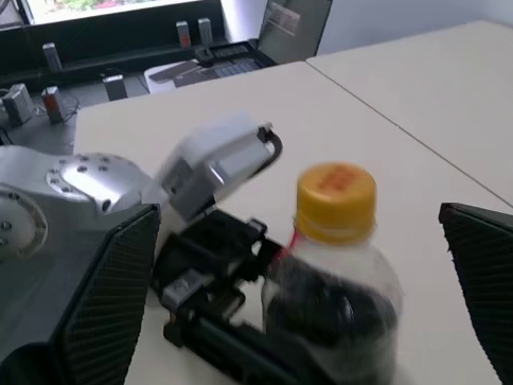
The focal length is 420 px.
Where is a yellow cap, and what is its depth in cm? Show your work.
Location: (337, 192)
Opposite edges: (296, 202), (375, 205)
Span in pixels = √((375 − 296)² + (205 − 202)²) = 79 px
Physical span ≈ 3.0 cm
Depth = focal length × physical span ÷ span in pixels = 420 × 3.0 ÷ 79 = 15.9 cm
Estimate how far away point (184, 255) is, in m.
0.22
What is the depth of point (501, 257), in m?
0.08
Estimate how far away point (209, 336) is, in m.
0.20
